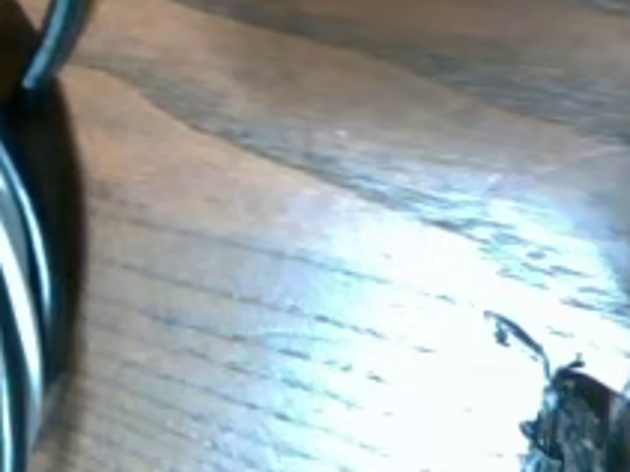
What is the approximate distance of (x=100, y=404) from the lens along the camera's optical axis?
0.528ft

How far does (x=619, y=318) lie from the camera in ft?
0.39

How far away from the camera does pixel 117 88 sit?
140mm

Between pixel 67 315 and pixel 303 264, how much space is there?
0.152 feet

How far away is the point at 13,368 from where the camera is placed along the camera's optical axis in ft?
0.50

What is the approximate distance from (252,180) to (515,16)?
41 mm

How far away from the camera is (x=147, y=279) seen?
14.8cm

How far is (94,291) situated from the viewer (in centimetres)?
15.4

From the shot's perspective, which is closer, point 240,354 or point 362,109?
point 362,109

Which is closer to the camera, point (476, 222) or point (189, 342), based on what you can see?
point (476, 222)

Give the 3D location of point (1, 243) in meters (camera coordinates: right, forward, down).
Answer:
(-0.049, 0.146, 0.001)

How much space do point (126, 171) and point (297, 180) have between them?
2.8 cm

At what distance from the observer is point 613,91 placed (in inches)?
4.38

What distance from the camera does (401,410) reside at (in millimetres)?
136

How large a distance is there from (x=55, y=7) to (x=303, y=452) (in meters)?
0.07

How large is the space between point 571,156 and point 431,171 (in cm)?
1.6

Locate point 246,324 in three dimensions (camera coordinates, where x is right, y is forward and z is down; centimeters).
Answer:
(-1.0, 14.3, 1.3)

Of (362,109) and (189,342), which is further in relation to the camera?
(189,342)

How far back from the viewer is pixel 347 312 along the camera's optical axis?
0.13 m

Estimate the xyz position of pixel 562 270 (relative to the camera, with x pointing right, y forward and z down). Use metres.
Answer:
(0.028, 0.120, 0.004)
